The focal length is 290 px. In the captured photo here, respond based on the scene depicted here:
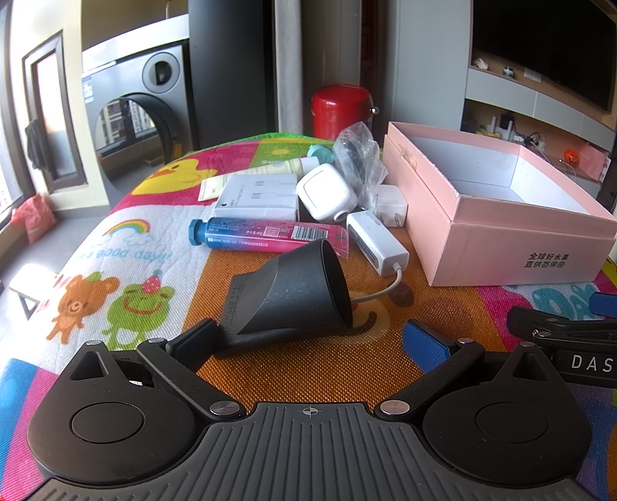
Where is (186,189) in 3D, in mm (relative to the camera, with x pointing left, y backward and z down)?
(139, -302, -74)

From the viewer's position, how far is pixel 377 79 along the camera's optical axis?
1.45 m

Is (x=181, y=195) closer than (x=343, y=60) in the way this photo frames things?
Yes

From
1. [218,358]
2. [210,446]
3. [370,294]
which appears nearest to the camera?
[210,446]

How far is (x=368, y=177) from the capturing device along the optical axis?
0.24 metres

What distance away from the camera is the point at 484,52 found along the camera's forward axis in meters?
1.21

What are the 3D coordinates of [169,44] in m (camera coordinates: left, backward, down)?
(0.576, -0.852, -0.866)

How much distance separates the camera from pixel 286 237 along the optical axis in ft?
0.65

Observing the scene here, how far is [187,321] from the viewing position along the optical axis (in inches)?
6.30

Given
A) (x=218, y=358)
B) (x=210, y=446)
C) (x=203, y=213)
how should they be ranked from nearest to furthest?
(x=210, y=446)
(x=218, y=358)
(x=203, y=213)

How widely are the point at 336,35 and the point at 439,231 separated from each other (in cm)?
138.0

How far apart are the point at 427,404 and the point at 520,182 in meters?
0.37

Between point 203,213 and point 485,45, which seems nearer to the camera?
point 203,213

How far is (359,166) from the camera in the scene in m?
0.26

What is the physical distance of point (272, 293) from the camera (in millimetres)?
124

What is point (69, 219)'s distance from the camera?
134.9cm

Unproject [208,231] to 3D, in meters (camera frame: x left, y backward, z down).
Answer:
(0.074, -0.204, -0.017)

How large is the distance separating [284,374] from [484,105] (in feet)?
7.15

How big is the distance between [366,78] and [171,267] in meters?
1.67

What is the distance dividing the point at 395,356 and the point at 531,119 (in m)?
2.43

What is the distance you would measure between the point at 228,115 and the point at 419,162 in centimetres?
109.5

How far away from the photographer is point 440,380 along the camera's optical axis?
0.230 ft

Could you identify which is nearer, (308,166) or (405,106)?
(308,166)
